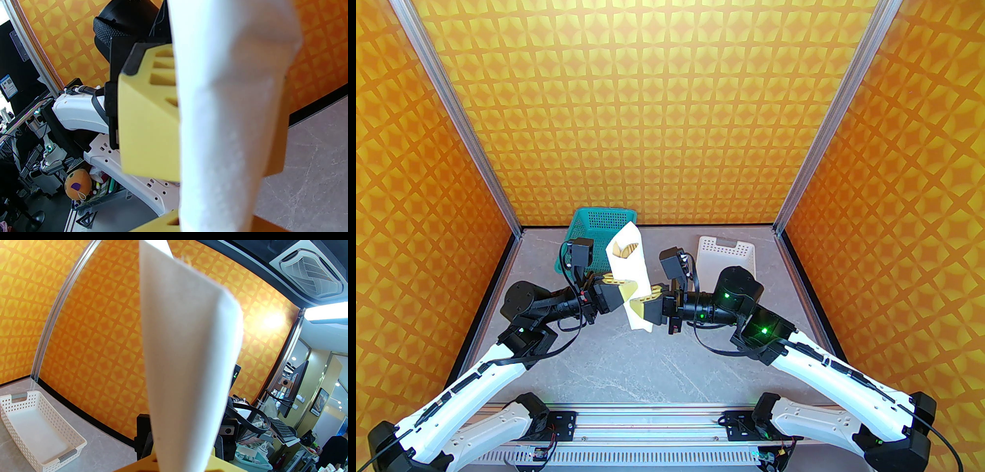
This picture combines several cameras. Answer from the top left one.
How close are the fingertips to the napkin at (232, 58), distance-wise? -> Approximately 6.7cm.
